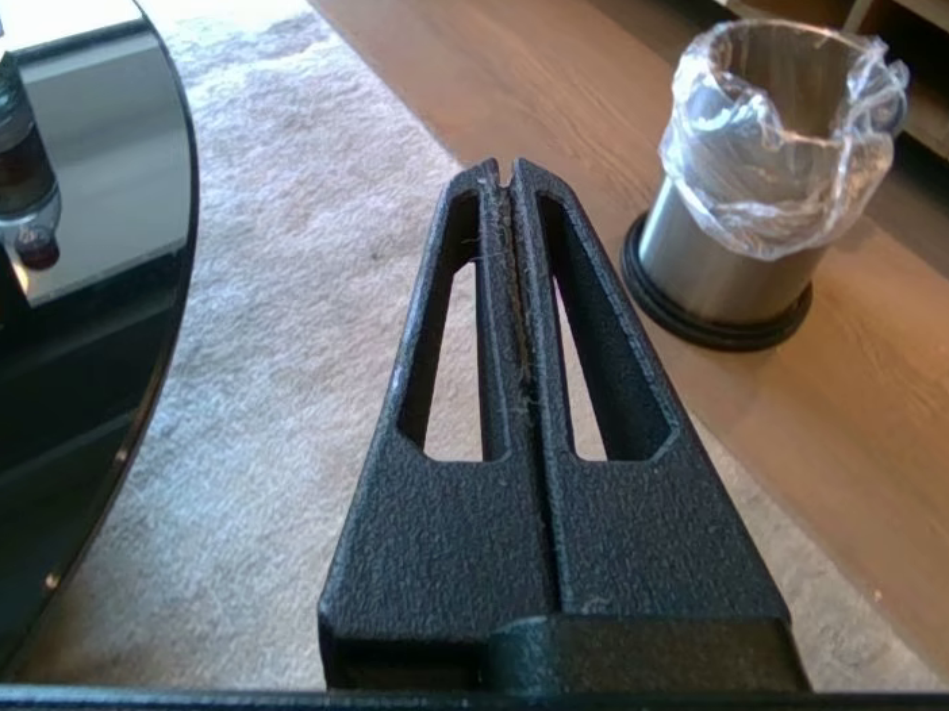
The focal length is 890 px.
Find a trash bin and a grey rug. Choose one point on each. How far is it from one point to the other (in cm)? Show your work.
Trash bin: pixel (702, 276), depth ≈ 98.8 cm
Grey rug: pixel (185, 607), depth ≈ 78.9 cm
Gap across the image ≈ 59.5 cm
Depth gap = 98.8 - 78.9 = 19.9 cm
Distance = √(gap across the image² + depth gap²) = √(59.5² + 19.9²) = 62.7 cm
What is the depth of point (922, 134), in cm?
111.3
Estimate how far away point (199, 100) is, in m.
1.252
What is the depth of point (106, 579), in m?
0.801
